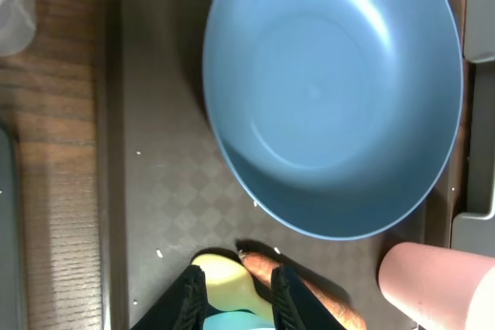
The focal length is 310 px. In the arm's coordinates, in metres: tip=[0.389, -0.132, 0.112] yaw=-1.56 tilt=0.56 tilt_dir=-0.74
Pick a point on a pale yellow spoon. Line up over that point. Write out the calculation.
Pale yellow spoon: pixel (230, 287)
Spot straight below the gripper: (163, 214)
Gap right in the image ~ 0.044 m
Gap up in the image ~ -0.052 m
Image right, in the arm's axes = (cos(yaw), sin(yaw)) = (cos(-1.56), sin(-1.56)) = (0.011, -1.000)
Image up, in the arm's axes = (-sin(yaw), cos(yaw)) = (1.000, 0.011)
Move = gap right * image right + gap up * image up = 0.044 * (0.011, -1.000) + (-0.052) * (1.000, 0.011) = (-0.052, -0.045) m
New position = tip + move = (0.389, -0.132) + (-0.052, -0.045) = (0.337, -0.177) m
Distance to move = sqrt((-0.052)**2 + (-0.045)**2) = 0.069 m
Already lined up (within 0.02 m)? 0.069 >= 0.02, so no
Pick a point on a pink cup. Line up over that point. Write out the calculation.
Pink cup: pixel (461, 291)
Spot straight below the gripper: (163, 214)
Gap right in the image ~ 0.181 m
Gap up in the image ~ -0.050 m
Image right, in the arm's axes = (cos(yaw), sin(yaw)) = (cos(-1.56), sin(-1.56)) = (0.011, -1.000)
Image up, in the arm's axes = (-sin(yaw), cos(yaw)) = (1.000, 0.011)
Move = gap right * image right + gap up * image up = 0.181 * (0.011, -1.000) + (-0.050) * (1.000, 0.011) = (-0.048, -0.182) m
New position = tip + move = (0.389, -0.132) + (-0.048, -0.182) = (0.341, -0.314) m
Distance to move = sqrt((-0.048)**2 + (-0.182)**2) = 0.188 m
Already lined up (within 0.02 m)? 0.188 >= 0.02, so no
